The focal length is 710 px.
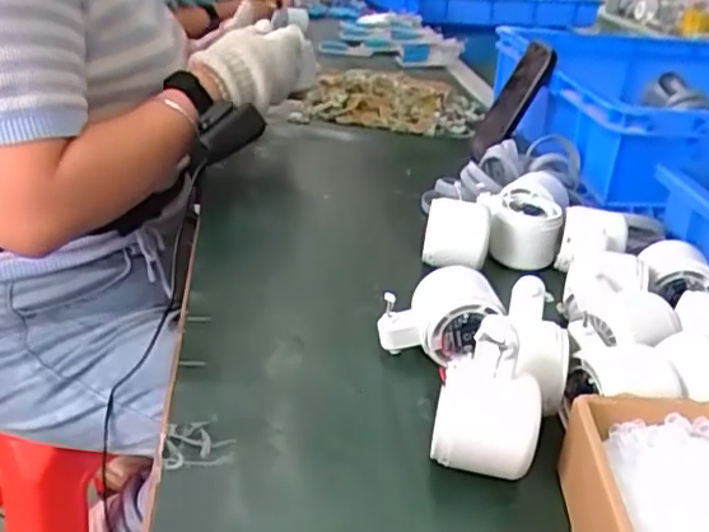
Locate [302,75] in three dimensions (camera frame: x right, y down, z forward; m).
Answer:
(-0.059, -0.215, 0.804)

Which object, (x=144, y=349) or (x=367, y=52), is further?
(x=367, y=52)

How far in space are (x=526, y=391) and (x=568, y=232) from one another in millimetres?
252

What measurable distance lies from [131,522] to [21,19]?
61.5 centimetres

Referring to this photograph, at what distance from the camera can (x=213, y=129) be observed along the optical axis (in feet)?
2.08

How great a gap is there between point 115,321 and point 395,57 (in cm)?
90.4

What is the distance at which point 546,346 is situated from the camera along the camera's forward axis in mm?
419

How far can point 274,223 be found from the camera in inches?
29.53

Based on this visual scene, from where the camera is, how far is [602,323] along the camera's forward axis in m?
0.47

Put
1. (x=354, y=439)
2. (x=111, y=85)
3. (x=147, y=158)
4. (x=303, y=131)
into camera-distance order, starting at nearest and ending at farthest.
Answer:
(x=354, y=439), (x=111, y=85), (x=147, y=158), (x=303, y=131)

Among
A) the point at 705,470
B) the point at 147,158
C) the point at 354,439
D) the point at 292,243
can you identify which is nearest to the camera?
the point at 705,470

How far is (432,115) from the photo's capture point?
982mm

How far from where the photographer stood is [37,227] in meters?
0.58

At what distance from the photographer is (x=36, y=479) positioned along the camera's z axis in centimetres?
78.7

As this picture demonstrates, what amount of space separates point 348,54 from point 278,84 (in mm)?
563

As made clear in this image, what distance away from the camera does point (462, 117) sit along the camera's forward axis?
1.06m

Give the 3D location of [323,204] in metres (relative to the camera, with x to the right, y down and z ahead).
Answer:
(-0.031, -0.063, 0.732)

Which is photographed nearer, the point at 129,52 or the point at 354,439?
the point at 354,439

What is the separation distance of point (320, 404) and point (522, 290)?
0.14 m

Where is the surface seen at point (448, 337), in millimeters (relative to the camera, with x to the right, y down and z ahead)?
(63, 48, 474)

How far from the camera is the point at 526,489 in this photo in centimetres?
39.8

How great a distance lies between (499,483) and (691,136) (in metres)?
0.47
